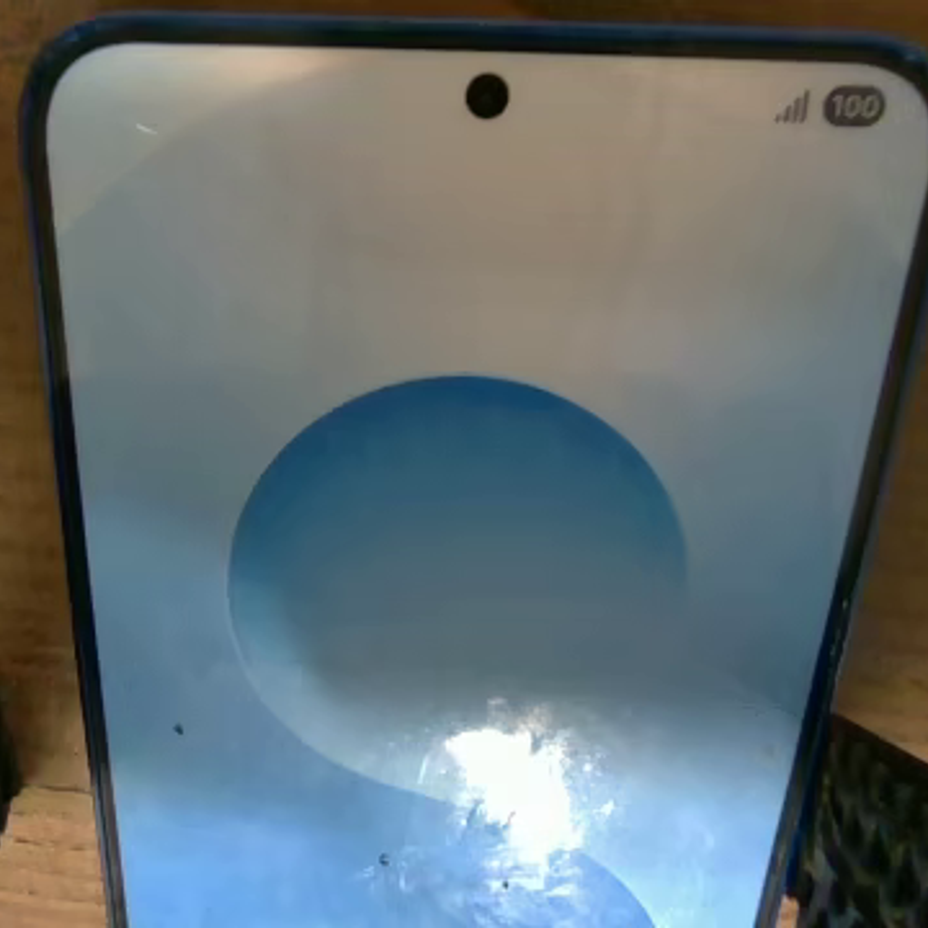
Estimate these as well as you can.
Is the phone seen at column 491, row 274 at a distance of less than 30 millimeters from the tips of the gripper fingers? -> No
